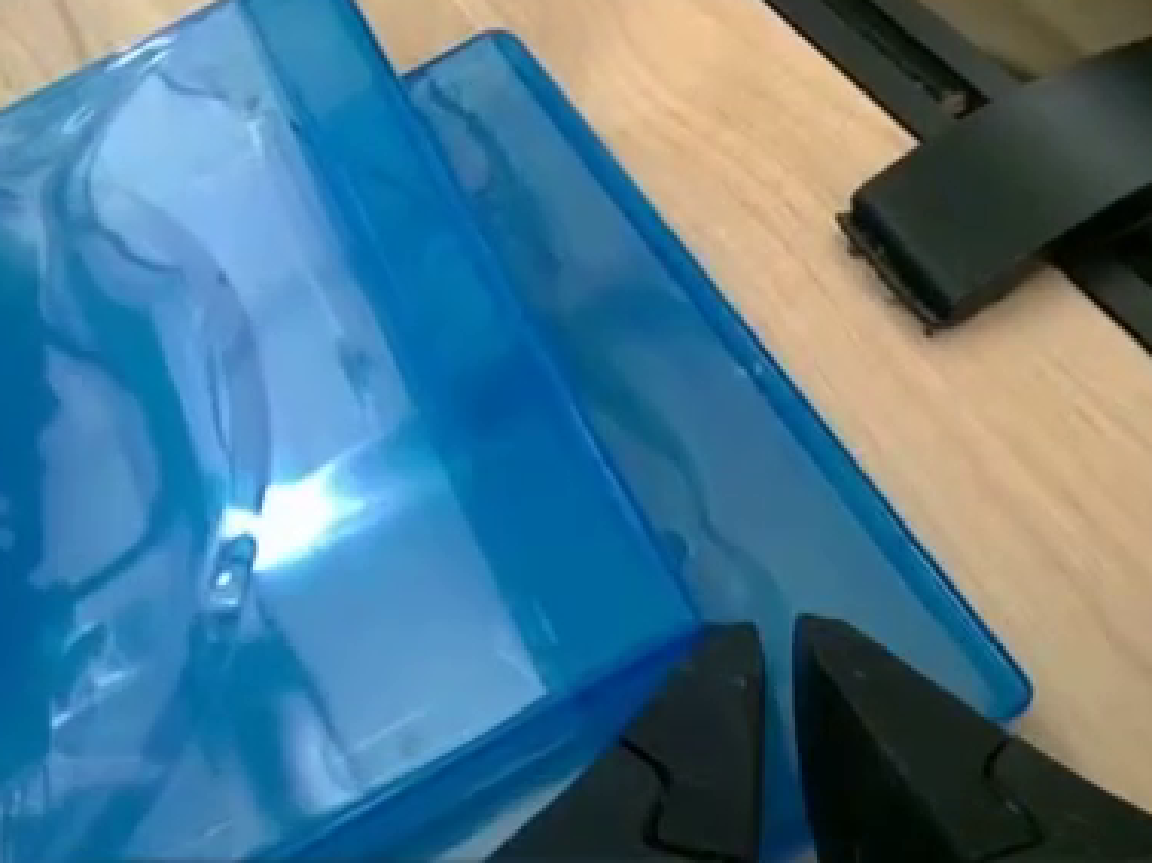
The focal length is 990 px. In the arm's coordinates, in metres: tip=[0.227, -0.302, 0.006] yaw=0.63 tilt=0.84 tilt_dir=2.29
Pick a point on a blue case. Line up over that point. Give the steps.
Blue case: pixel (184, 577)
Where the gripper would land: (767, 643)
Offset right in the picture ≈ -0.067 m
Offset up in the picture ≈ 0.008 m
Picture right, in the arm's axes = (cos(yaw), sin(yaw)) = (cos(0.63), sin(0.63)) = (0.808, 0.589)
Picture up, in the arm's axes = (-sin(yaw), cos(yaw)) = (-0.589, 0.808)
Move = offset right × picture right + offset up × picture up = -0.067 × (0.808, 0.589) + 0.008 × (-0.589, 0.808) = (-0.059, -0.033) m
New position = tip + move = (0.227, -0.302) + (-0.059, -0.033) = (0.168, -0.335) m
Distance to move = √((-0.059)² + (-0.033)²) = 0.068 m
Lined up to begin with (within 0.02 m)? 0.068 ≥ 0.02, so no
